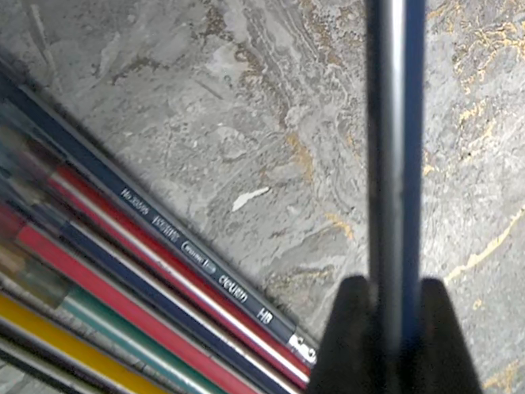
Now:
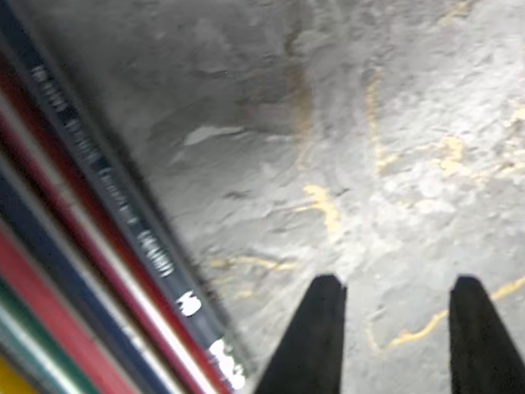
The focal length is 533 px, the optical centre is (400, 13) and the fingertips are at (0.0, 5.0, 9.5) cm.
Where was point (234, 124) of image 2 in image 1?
[261, 187]
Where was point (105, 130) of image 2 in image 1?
[178, 217]
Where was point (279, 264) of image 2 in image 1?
[321, 273]
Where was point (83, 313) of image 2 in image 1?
[198, 340]
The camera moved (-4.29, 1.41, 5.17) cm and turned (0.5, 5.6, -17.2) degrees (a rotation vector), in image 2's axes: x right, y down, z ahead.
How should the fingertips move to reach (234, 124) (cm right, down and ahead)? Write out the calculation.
Same point in image 1: (261, 187)
Lens distortion: small
Corrected for the turn = (261, 187) rotated by (-0.5, -5.6, 17.2) degrees = (156, 140)
Shift in x = 156 - 234 = -78 px
Pixels from centre = 156 - 400 = -244 px
Depth = (focal length · move right - pixels from centre · move ahead) / shift = (533 · (-4.29) - (-244) · 5.17) / (-78) = (-2286.57 - (-1261.48)) / (-78) = -1025.09 / (-78) = 13.1 cm
Right of the camera = (x - centre x) · depth / focal length = (234 - 400) · 13.1 / 533 = -4.1 cm
Down from the camera = (y - centre y) · depth / focal length = (124 - 13) · 13.1 / 533 = 2.7 cm
Offset = (right, down, depth) - fingertips = (-4.1, 2.7, 13.1) - (0.0, 5.0, 9.5) = (-4.1, -2.3, 3.6) cm
Between the fingers? no
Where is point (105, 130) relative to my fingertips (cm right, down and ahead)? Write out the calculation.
Same point in image 1: (178, 217)
Lens distortion: small, but non-square pixels can throw off triangulation
Depth ≈ 13.5 cm
Right of the camera ≈ -7.5 cm
Down from the camera ≈ 2.8 cm
Offset = (right, down, depth) - fingertips = (-7.5, 2.8, 13.5) - (0.0, 5.0, 9.5) = (-7.5, -2.2, 4.0) cm
Between the fingers? no
